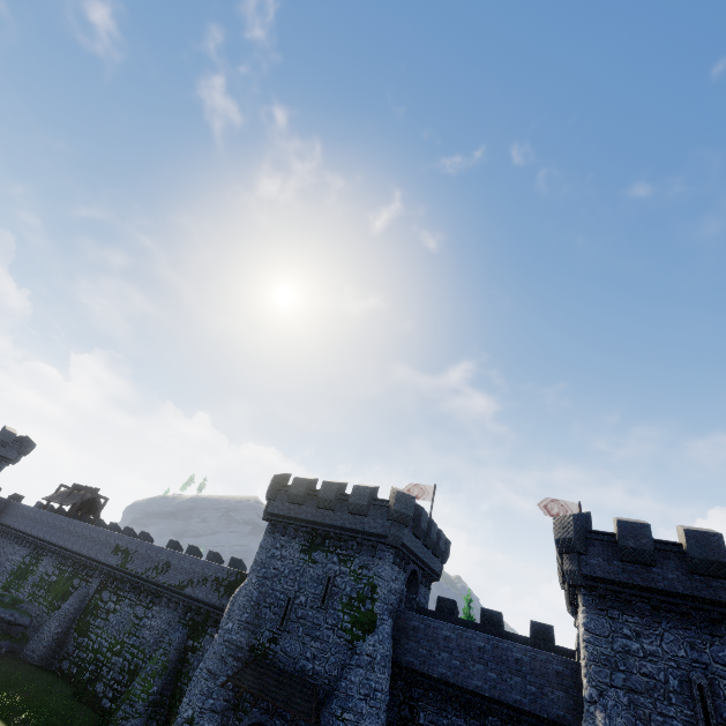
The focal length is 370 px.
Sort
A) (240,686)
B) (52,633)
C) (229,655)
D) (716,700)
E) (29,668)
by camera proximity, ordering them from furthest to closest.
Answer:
(52,633) > (29,668) > (229,655) > (240,686) > (716,700)

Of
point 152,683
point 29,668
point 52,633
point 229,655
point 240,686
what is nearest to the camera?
point 240,686

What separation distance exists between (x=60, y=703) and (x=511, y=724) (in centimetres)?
2836

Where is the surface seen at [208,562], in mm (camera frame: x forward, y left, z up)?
(29829, 12607, -16532)

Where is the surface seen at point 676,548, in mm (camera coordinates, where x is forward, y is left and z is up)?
(16942, -14470, -8723)

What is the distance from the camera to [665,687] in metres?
14.8

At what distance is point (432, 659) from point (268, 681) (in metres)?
9.10

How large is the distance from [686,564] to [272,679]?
21.5 m

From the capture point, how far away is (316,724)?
704 inches

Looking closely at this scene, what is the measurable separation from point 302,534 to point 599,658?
1721cm

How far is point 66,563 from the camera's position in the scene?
36.7m

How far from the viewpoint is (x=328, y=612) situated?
21.5 meters

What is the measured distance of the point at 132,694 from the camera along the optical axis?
24229 millimetres

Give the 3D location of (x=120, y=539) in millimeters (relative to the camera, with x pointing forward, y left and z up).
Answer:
(35220, 23311, -17293)

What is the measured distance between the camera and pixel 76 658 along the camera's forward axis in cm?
2961

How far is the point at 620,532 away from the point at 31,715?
111 ft

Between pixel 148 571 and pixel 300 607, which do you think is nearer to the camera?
pixel 300 607

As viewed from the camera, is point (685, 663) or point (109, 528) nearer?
point (685, 663)

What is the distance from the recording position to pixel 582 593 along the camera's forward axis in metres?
17.7

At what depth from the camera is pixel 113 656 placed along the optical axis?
1121 inches

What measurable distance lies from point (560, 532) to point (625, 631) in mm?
4430

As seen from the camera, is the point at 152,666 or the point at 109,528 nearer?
the point at 152,666

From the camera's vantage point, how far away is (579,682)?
17713 millimetres
